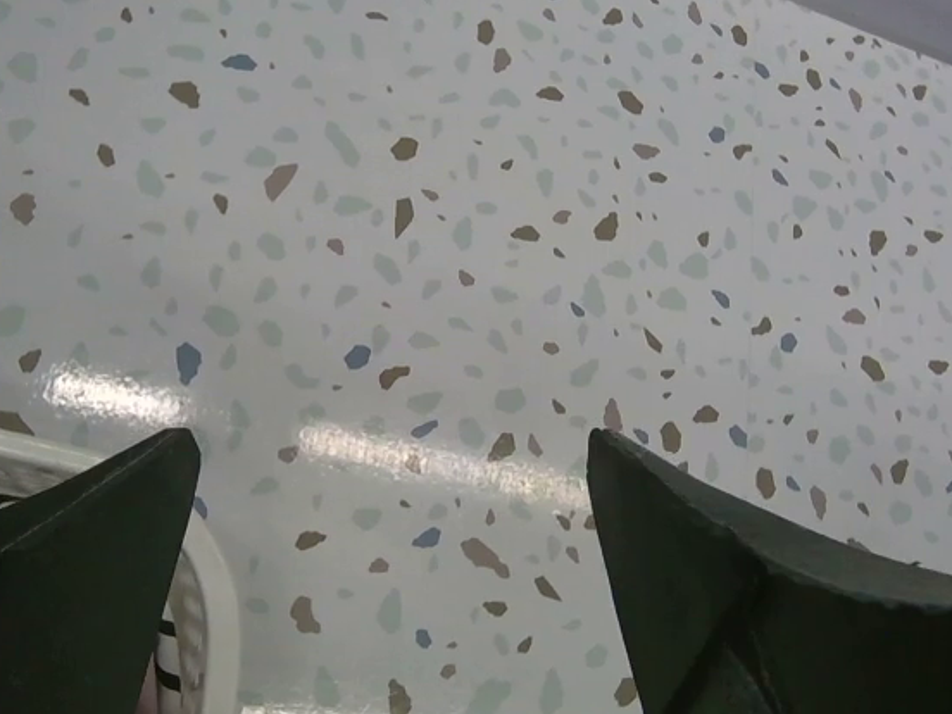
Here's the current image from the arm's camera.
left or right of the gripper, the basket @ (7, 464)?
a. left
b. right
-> a
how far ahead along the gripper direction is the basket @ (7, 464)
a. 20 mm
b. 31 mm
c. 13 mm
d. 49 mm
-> d
